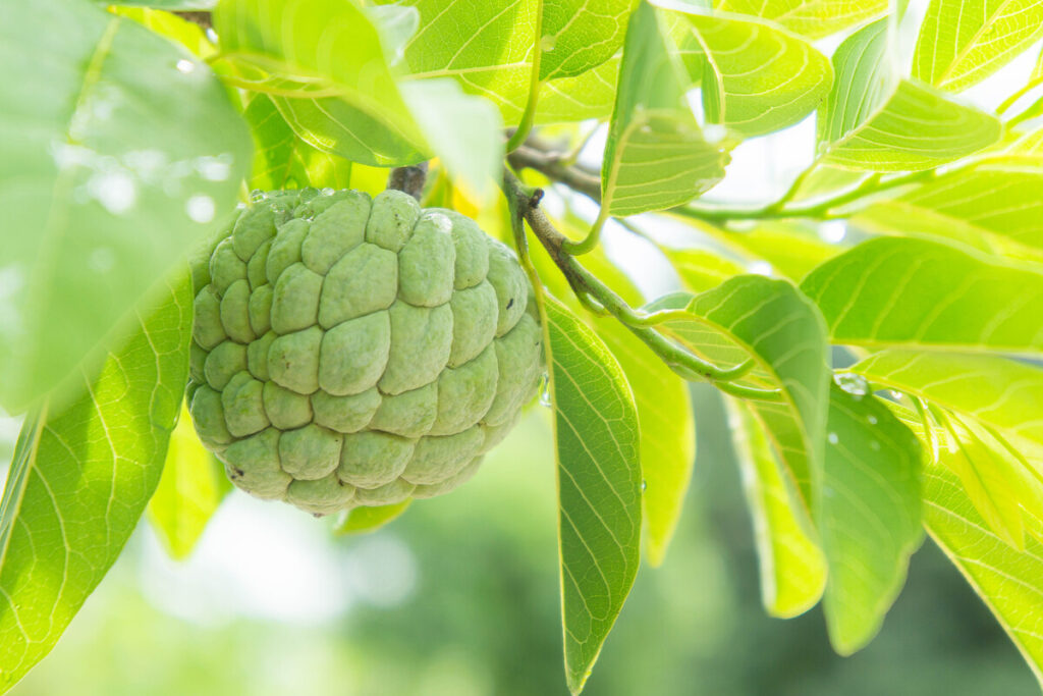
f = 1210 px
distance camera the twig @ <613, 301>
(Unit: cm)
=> That's 26.6 centimeters.
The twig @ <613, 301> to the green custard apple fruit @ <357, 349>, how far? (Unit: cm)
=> Close to 5.8 centimeters.
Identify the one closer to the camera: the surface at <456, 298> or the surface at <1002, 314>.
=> Looks like the surface at <1002, 314>.
